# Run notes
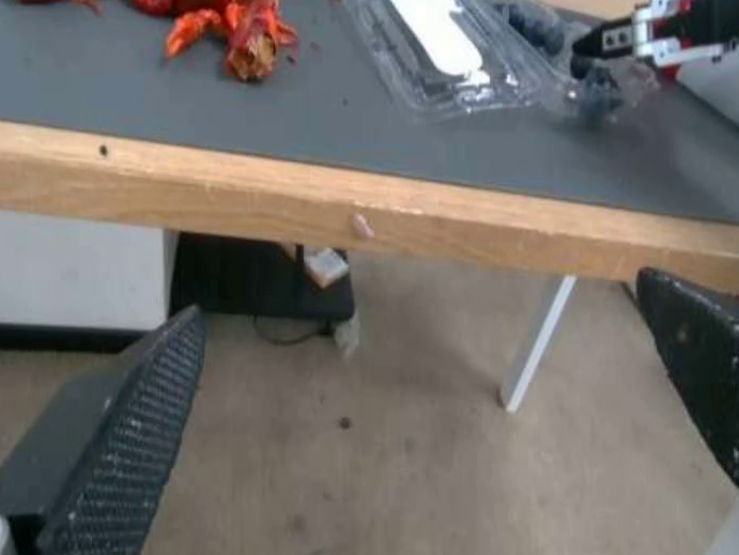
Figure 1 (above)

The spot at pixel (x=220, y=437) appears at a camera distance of 1.071 m.
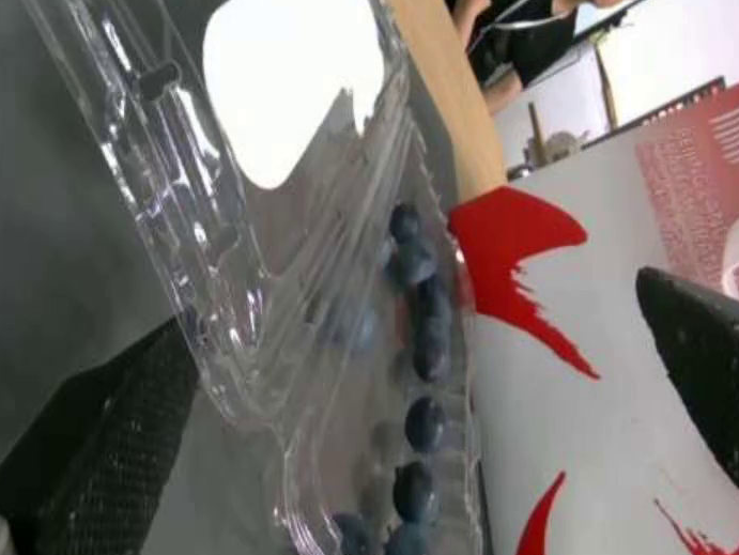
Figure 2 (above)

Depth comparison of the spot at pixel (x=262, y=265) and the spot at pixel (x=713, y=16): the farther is the spot at pixel (x=713, y=16).
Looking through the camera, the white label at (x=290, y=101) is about 0.226 m away.
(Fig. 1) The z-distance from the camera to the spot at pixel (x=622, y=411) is 1.392 m.
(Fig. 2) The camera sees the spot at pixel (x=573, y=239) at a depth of 0.345 m.
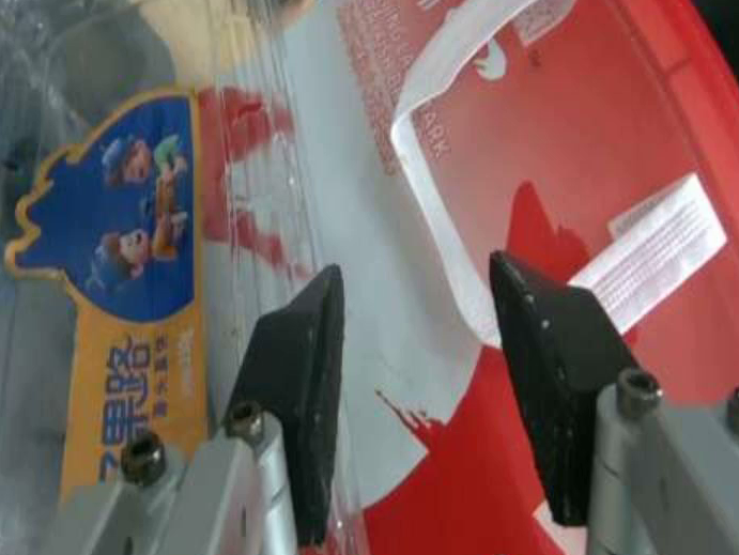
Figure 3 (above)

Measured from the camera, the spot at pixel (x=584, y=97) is 0.234 m away.
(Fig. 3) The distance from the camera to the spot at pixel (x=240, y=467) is 0.076 m.
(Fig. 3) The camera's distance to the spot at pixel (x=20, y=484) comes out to 0.177 m.
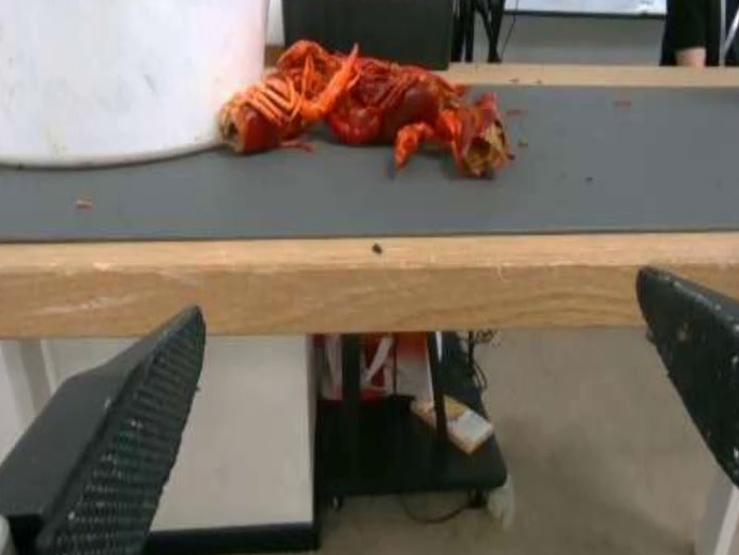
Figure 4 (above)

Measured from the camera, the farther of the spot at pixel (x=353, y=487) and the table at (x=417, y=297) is the spot at pixel (x=353, y=487).
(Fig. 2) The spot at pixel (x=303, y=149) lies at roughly 0.224 m from the camera.
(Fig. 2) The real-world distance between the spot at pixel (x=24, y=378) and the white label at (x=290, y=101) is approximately 0.146 m.
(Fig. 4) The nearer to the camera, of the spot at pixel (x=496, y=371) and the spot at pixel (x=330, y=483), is the spot at pixel (x=330, y=483).
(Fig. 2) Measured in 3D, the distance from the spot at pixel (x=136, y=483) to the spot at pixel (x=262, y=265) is 0.093 m.
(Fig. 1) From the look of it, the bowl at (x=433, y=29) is 0.368 m from the camera.
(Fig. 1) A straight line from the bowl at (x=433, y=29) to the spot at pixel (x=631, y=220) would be 0.166 m long.
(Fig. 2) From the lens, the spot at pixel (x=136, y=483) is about 0.089 m away.
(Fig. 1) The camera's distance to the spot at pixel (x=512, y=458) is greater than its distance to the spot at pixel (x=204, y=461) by 0.170 m.
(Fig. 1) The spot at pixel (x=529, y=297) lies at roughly 1.632 m from the camera.
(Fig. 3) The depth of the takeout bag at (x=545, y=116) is 0.239 m.
